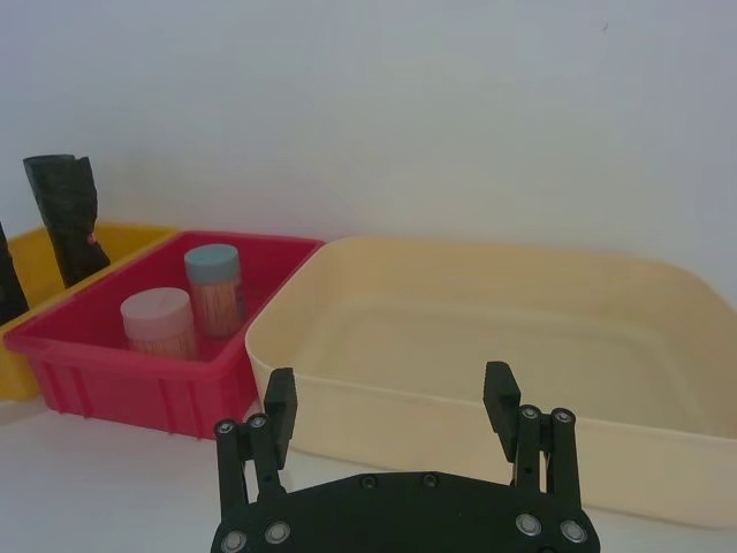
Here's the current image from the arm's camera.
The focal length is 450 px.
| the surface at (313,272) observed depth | 0.444 m. |
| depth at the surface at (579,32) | 0.387 m. |
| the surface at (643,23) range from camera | 0.371 m. |
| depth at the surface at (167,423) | 0.343 m. |
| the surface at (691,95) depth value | 0.388 m. |
